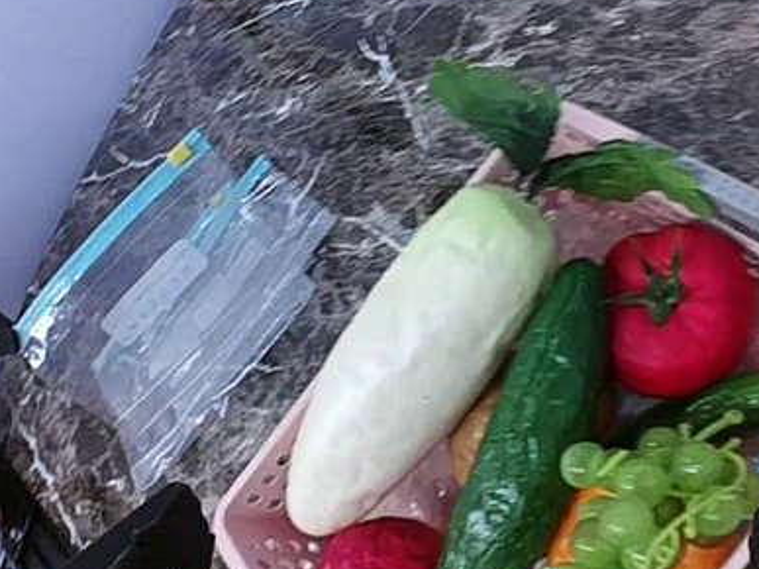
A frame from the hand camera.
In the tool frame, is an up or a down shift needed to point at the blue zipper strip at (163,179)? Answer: down
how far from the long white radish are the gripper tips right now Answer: 18.2 cm
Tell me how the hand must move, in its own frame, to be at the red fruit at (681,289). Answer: 8.5 cm to the right / 6.8 cm down / 16.8 cm forward
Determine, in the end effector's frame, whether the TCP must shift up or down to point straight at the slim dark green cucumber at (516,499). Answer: down
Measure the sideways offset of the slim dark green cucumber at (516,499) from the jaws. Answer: 1.4 cm to the right
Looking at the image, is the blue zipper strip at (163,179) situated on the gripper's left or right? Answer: left
